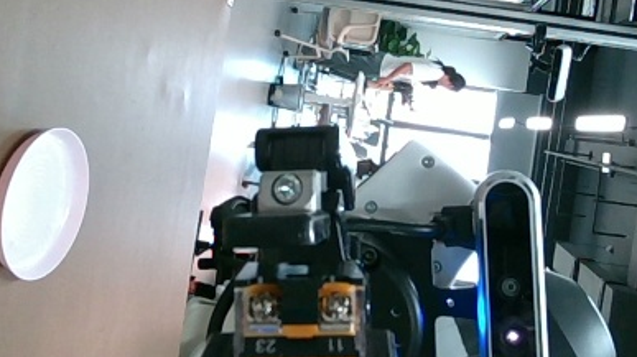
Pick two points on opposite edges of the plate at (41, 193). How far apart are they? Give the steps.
Physical size: about 17.8 cm
Opposite edges: (15, 274), (64, 129)
Size in pixels = sqrt((64 - 15)^2 + (274 - 129)^2) = 153 px
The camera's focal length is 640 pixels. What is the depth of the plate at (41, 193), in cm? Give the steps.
Distance = focal length * physical size / size in pixels = 640 * 17.8 / 153 = 74.5 cm
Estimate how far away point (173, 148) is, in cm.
122.7
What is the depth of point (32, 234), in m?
0.756
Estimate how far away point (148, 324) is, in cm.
123.3
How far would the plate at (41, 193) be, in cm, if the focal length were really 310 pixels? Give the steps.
Distance = focal length * physical size / size in pixels = 310 * 17.8 / 153 = 36.1 cm
